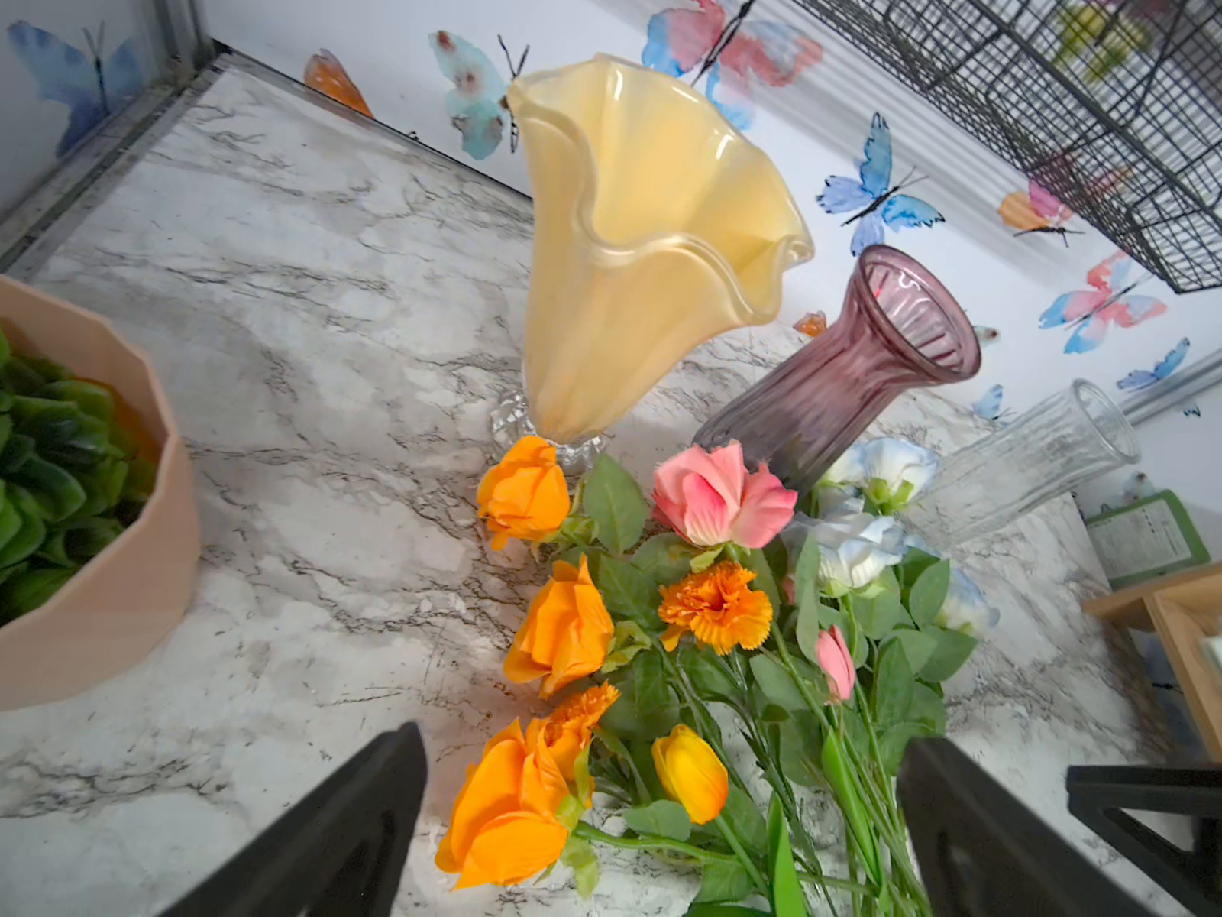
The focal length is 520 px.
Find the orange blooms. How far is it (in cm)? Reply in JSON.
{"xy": [563, 628], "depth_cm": 29.5}
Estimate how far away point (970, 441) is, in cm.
71.6
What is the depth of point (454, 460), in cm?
36.2
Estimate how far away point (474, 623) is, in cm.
32.1
